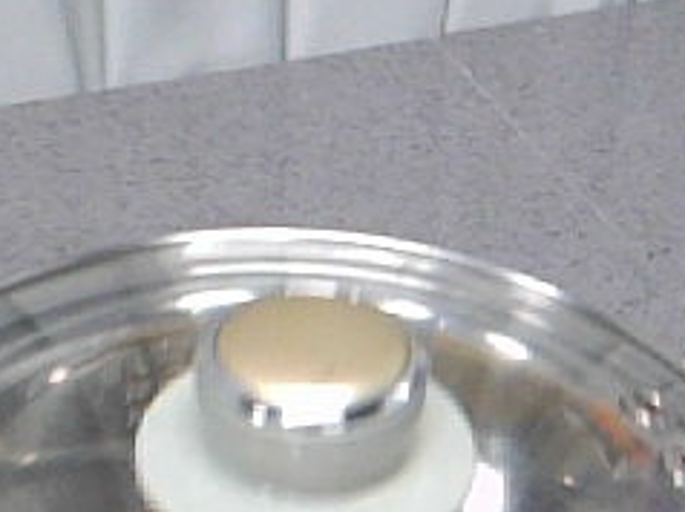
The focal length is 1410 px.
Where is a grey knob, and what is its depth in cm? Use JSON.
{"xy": [312, 384], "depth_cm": 26.8}
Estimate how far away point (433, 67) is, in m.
0.77
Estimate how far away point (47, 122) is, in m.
0.70
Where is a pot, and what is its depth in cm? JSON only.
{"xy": [522, 455], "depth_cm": 39.3}
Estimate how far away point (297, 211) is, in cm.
66.3
